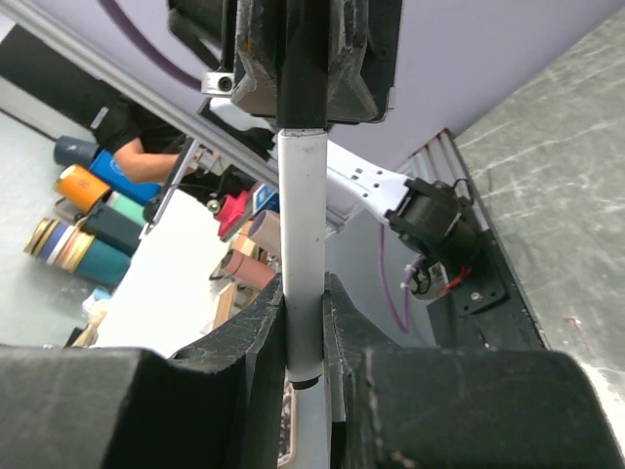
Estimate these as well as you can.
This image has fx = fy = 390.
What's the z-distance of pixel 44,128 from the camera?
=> Pixel 44,128 appears at a camera distance of 284.2 centimetres.
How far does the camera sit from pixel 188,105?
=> The depth of pixel 188,105 is 70.3 centimetres.
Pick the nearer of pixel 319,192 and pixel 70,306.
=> Of the two, pixel 319,192 and pixel 70,306, the one nearest the camera is pixel 319,192.
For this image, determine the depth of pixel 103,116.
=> The photo places pixel 103,116 at a depth of 83.4 centimetres.
